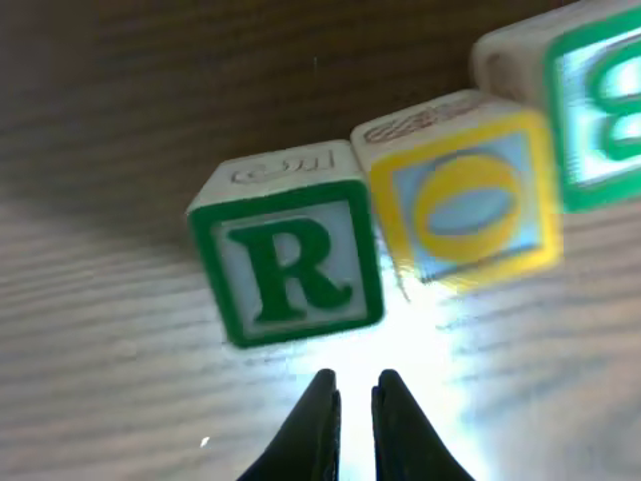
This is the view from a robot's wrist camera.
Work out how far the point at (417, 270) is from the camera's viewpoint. I'd say 76 mm.
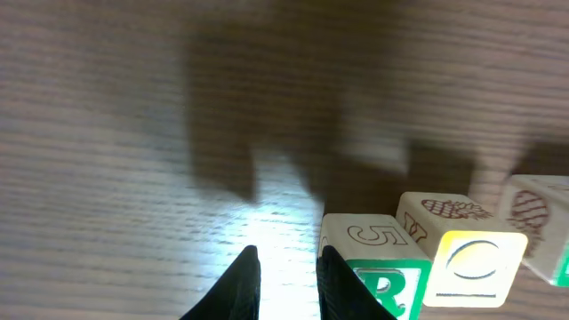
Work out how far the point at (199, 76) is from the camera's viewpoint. I'd say 98 mm.
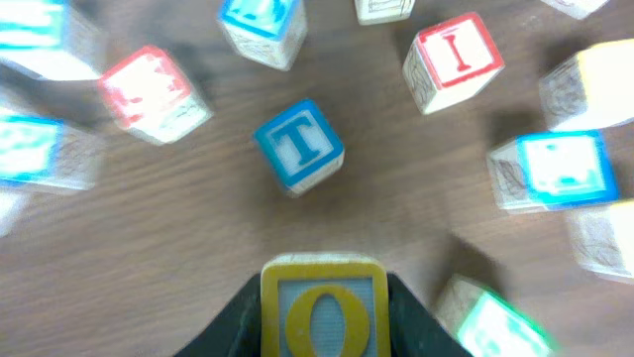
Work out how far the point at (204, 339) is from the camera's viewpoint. I'd say 59 mm.
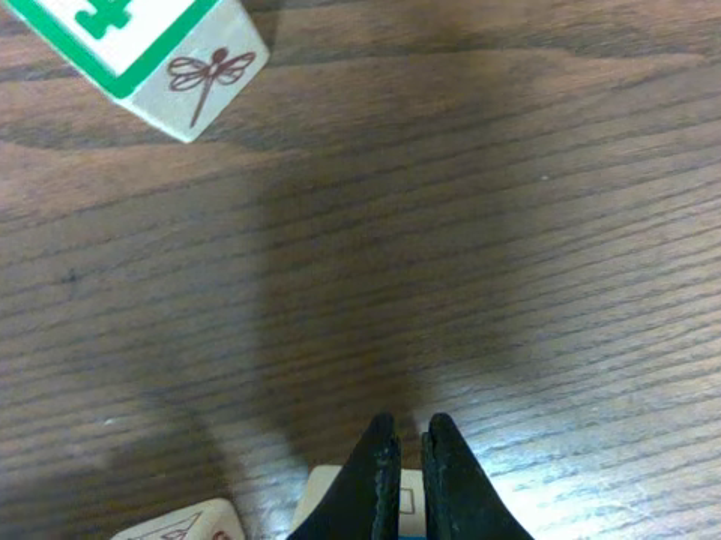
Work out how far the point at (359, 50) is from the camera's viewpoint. I'd say 114 mm.
